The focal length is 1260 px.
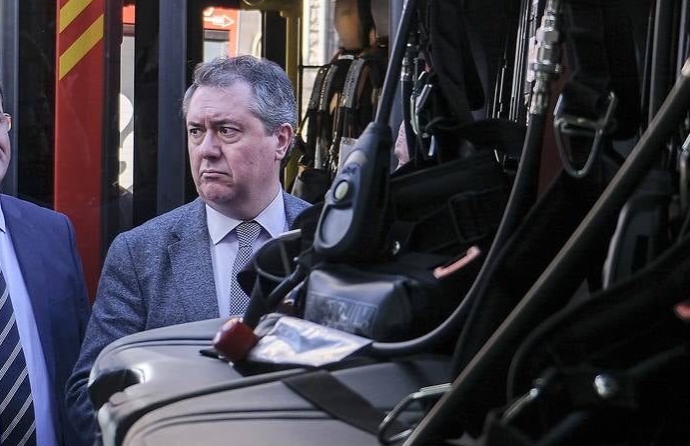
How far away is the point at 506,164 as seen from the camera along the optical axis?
4.51 feet

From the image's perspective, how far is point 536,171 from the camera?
3.63 ft

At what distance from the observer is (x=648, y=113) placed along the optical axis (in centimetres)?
109

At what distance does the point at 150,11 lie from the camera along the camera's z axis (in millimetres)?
3859

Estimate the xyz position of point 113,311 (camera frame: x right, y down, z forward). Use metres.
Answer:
(-0.52, 0.20, 2.83)

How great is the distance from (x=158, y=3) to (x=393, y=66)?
8.75ft

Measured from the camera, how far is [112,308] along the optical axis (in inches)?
112

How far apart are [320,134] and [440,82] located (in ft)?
16.2

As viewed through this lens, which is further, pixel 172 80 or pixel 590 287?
pixel 172 80

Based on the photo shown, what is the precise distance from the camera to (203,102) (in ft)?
10.0

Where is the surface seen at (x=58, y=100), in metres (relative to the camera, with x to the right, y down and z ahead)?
(-0.90, -0.39, 3.92)

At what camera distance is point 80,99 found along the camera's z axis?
155 inches

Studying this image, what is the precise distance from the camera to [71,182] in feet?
13.0

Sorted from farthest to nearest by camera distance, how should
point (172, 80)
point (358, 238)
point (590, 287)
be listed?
point (172, 80) → point (358, 238) → point (590, 287)

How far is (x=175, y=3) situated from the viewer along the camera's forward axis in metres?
3.81

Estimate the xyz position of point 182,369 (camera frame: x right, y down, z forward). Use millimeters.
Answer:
(-156, 141, 1204)

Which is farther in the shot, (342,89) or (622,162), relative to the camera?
(342,89)

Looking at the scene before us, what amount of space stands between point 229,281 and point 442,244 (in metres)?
1.75

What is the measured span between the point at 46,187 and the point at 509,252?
3.07m

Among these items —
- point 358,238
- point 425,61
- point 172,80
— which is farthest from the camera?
point 172,80

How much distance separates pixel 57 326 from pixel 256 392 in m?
2.06

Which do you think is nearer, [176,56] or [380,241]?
[380,241]

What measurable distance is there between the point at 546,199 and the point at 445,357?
0.22 m
